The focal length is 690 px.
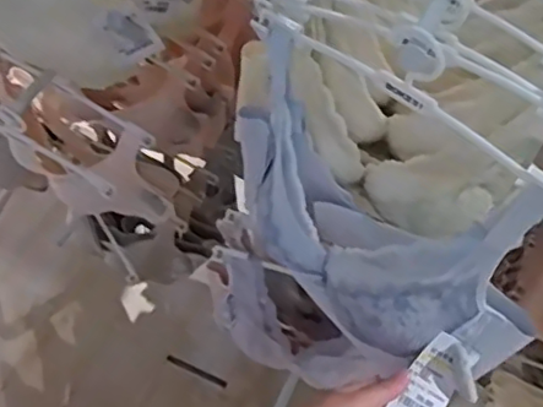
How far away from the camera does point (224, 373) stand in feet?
5.134

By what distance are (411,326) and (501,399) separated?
403mm

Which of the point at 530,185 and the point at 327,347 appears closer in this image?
the point at 530,185

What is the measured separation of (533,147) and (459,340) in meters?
0.170

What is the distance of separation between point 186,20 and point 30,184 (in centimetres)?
75.1

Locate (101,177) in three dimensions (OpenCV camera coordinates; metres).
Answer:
(-0.219, -0.034, 0.890)

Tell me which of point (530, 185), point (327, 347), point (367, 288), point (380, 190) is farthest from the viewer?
point (327, 347)

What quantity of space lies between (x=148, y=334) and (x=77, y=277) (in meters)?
0.213

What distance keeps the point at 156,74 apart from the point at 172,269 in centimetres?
43.8

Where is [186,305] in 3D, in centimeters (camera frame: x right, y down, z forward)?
(-19.7, 23.8, 163.0)

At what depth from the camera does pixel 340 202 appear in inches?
24.28

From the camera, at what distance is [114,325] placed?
1.604 meters

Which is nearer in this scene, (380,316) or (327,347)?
(380,316)

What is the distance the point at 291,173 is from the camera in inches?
22.35

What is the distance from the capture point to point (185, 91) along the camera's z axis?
0.920 metres

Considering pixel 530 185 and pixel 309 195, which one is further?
pixel 309 195

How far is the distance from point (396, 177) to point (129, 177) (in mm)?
440

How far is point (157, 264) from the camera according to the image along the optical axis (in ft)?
3.985

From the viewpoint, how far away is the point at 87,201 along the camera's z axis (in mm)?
998

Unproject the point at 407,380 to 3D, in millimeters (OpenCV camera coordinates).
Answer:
(113, 147, 584)

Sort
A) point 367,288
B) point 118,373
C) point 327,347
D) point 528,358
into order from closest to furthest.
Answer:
point 367,288 → point 327,347 → point 528,358 → point 118,373

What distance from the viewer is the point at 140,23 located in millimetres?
671

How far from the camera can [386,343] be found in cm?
57.2
